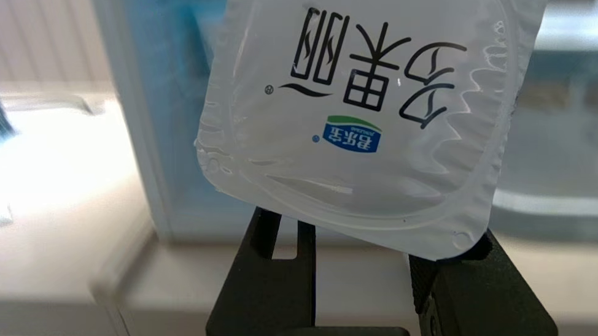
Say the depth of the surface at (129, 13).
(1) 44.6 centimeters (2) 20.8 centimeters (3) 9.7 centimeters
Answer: 1
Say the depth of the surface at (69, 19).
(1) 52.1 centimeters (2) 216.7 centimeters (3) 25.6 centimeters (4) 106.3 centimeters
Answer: 4
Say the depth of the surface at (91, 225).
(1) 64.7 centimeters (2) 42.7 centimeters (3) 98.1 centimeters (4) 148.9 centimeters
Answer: 1
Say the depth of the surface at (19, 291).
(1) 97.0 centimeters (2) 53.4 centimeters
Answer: 2
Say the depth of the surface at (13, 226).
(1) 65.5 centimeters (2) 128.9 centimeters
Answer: 1
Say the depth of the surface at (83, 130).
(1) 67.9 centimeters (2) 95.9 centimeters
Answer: 2
